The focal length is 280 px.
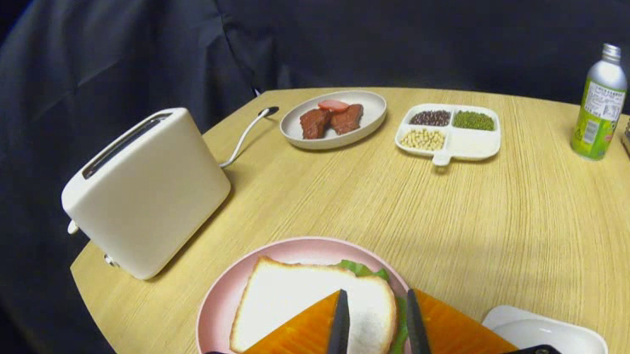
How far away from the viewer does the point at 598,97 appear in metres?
0.19

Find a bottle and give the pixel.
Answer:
(600,105)

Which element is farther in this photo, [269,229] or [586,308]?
[269,229]

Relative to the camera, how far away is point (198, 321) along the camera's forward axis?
0.21 m

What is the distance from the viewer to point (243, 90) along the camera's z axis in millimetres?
1014

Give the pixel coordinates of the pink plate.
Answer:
(215, 306)

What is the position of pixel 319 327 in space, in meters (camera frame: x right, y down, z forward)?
(-0.001, 0.072, 0.103)

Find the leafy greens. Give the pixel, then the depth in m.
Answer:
(364,267), 0.227 m

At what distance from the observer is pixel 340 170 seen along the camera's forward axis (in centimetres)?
39.7

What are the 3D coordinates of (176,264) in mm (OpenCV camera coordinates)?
(-196, 131, 333)

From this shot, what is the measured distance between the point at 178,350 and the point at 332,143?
390 millimetres

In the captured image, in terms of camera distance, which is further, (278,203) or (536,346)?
(278,203)

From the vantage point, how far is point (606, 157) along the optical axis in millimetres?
235

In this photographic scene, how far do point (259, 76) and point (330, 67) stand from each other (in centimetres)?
31.0

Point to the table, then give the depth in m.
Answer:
[546, 221], 0.220 m

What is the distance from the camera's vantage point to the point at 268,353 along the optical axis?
3.23 inches

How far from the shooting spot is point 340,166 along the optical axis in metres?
0.40

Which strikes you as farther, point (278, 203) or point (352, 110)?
point (352, 110)

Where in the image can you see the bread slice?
[284,294]

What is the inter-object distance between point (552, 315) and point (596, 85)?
305mm

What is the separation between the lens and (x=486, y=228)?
9.70 inches

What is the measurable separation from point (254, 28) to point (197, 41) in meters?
0.22

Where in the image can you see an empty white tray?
(553, 340)
